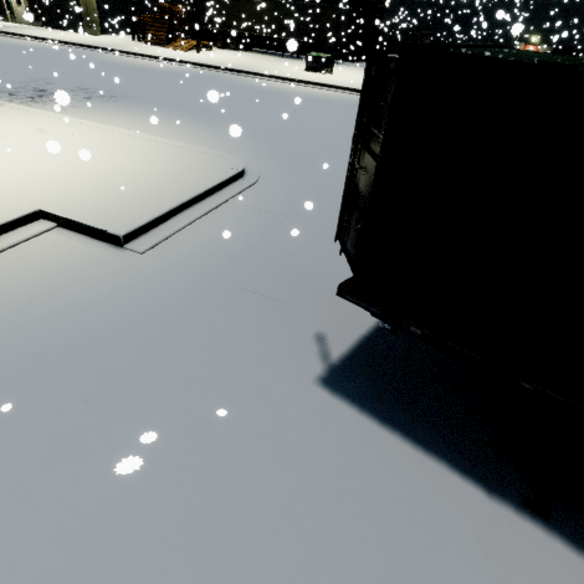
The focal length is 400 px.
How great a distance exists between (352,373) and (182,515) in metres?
2.65

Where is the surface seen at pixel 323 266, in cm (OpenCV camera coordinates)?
(58, -45, 740)

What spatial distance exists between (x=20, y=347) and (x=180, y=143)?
845 centimetres

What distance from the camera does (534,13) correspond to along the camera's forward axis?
4041 cm

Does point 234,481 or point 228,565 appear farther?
point 234,481

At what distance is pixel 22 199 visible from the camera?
7.94m

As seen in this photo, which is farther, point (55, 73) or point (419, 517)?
point (55, 73)

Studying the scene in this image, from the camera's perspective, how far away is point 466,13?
42759 millimetres

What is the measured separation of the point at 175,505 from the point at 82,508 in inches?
32.5

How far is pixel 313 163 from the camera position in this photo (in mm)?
12430

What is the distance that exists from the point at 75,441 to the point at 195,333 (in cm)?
203

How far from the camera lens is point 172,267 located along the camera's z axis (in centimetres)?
689

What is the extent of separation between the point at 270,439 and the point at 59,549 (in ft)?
6.88

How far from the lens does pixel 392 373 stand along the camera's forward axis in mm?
5295

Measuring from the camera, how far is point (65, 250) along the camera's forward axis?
7028 millimetres

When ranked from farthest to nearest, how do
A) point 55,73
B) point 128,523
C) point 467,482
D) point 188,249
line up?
point 55,73 > point 188,249 > point 467,482 > point 128,523

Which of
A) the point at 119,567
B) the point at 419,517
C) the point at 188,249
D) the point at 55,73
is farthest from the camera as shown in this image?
the point at 55,73

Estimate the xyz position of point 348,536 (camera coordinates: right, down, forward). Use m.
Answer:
(0.51, 2.22, 3.51)

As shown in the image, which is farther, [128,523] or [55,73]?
[55,73]

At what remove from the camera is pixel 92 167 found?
9736 millimetres

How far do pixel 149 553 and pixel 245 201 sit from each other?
7622 mm

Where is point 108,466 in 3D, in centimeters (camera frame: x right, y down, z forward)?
(-182, 174, 383)

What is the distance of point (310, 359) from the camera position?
535 cm
